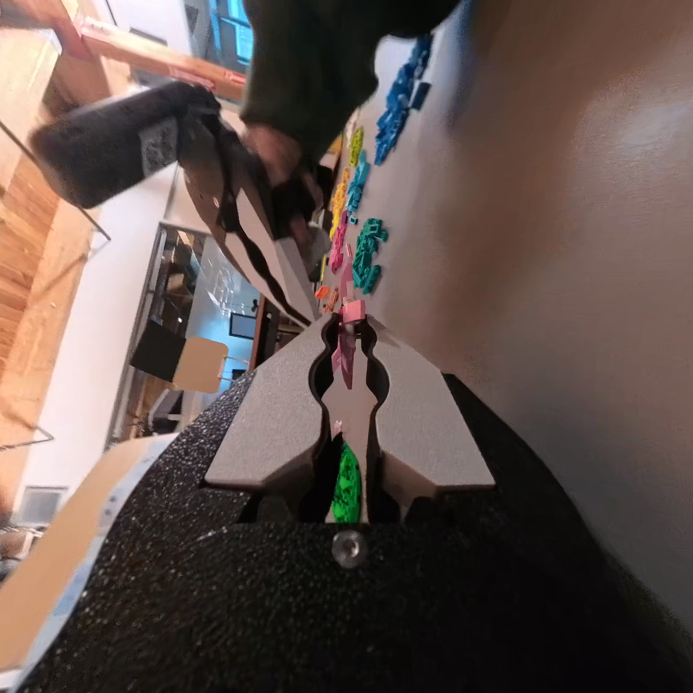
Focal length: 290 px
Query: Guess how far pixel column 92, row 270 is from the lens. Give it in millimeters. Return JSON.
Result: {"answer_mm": 3555}
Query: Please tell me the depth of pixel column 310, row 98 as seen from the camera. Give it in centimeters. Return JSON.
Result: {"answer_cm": 20}
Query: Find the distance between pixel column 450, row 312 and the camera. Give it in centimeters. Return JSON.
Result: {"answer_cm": 15}
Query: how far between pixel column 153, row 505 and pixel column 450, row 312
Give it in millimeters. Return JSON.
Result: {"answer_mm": 139}
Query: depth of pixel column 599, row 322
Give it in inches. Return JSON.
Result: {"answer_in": 3}
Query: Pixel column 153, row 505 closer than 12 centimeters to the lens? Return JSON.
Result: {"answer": true}
